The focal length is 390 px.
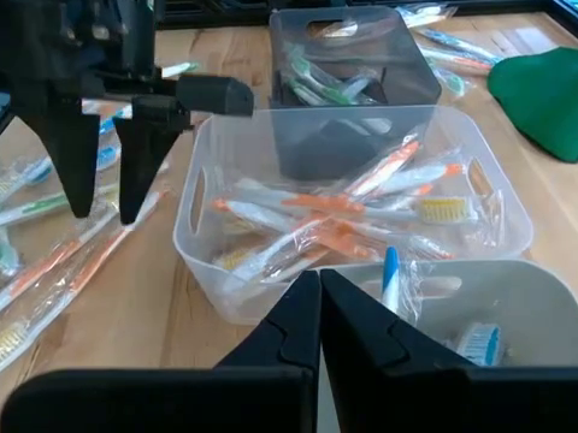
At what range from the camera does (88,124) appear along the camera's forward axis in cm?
26.4

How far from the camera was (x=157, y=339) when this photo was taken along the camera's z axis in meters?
0.256

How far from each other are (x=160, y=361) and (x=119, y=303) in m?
0.057

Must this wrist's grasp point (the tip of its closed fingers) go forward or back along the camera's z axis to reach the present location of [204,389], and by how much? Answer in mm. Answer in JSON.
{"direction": "back", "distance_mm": 75}

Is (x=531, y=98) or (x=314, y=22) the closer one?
(x=531, y=98)

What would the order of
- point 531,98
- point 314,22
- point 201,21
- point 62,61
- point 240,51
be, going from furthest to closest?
point 201,21, point 240,51, point 314,22, point 531,98, point 62,61

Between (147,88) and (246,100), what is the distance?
0.194ft

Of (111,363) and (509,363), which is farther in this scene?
(111,363)

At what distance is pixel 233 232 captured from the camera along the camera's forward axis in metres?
0.310

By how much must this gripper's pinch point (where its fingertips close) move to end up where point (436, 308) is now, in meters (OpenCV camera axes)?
(0.073, 0.034, 0.111)

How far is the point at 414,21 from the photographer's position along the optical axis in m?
0.572

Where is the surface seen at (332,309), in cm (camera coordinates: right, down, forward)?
(0.9, 2.0, 8.2)

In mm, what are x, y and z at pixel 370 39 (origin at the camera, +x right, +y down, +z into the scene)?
(97, -212, 463)

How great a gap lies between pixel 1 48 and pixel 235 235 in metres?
0.183

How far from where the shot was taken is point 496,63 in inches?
18.66

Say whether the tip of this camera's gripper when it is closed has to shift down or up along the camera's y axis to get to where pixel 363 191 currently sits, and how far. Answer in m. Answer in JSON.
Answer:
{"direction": "up", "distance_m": 0.036}

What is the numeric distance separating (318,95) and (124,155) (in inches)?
9.33

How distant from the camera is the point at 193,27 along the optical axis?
597 mm

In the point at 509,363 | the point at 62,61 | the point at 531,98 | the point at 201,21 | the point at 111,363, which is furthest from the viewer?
the point at 201,21

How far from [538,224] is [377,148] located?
0.144m

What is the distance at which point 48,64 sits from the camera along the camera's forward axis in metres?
0.186

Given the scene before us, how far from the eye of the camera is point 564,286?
0.184 m

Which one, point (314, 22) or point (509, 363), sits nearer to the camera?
point (509, 363)

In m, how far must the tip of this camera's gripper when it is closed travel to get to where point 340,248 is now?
0.153

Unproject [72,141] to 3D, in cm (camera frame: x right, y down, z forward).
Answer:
(-14.1, -4.9, 25.2)

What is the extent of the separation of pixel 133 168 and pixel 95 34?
3.21 inches

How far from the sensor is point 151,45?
0.774 feet
